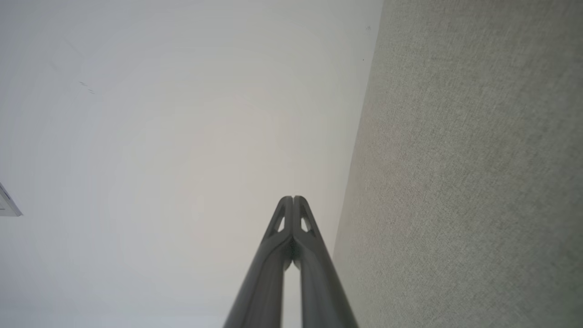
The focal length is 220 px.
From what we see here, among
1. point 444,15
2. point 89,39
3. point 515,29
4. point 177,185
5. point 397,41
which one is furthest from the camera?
point 177,185

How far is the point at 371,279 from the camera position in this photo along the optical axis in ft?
0.983

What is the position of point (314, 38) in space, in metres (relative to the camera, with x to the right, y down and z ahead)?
(0.054, -0.283, 0.518)

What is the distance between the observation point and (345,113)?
596mm

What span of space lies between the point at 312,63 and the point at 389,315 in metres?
0.505

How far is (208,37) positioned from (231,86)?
0.112 meters

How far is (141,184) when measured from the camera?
61.6cm

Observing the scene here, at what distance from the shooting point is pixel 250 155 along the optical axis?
60.6cm

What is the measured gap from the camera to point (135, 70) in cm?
49.9

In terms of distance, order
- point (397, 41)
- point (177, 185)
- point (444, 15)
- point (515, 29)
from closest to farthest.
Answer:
point (515, 29)
point (444, 15)
point (397, 41)
point (177, 185)

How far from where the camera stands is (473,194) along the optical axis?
5.76 inches

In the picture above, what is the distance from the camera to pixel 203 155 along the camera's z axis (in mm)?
602

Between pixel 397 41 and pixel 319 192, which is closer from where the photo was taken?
pixel 397 41

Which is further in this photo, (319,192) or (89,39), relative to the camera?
(319,192)

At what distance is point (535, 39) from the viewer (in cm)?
10.6

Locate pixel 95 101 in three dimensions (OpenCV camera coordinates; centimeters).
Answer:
(-45.9, -14.1, 51.8)

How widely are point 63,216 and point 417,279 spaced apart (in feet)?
2.899

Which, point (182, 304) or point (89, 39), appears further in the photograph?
point (182, 304)

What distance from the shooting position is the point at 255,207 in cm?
67.1

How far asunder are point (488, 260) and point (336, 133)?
1.655 feet

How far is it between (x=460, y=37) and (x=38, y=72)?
77.0 centimetres

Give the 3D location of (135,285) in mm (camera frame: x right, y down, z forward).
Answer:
(-553, 443, 785)

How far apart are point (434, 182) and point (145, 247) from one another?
82.7cm
